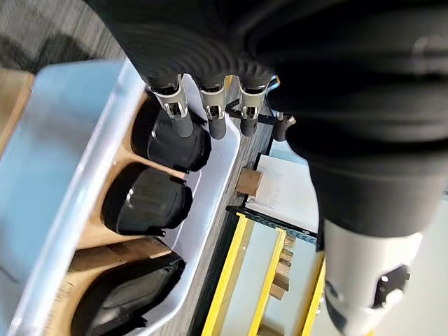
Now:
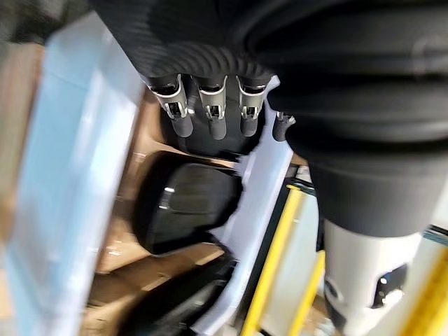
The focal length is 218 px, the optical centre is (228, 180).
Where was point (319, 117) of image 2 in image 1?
on the gripper
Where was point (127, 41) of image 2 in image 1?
on the gripper
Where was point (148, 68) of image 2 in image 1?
on the gripper
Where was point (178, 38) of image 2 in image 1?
on the gripper
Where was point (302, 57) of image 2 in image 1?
on the gripper
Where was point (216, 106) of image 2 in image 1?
on the gripper
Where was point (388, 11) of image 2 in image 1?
on the gripper
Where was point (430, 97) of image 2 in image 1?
on the gripper
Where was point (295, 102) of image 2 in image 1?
on the gripper
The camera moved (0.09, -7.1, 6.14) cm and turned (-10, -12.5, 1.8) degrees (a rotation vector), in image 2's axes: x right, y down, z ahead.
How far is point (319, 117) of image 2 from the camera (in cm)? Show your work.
Match in image 1: it moves with the camera, so can't triangulate
Depth by eye ≈ 5.4 cm
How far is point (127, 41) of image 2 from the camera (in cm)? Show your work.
Match in image 1: it moves with the camera, so can't triangulate
Depth by eye ≈ 7.8 cm
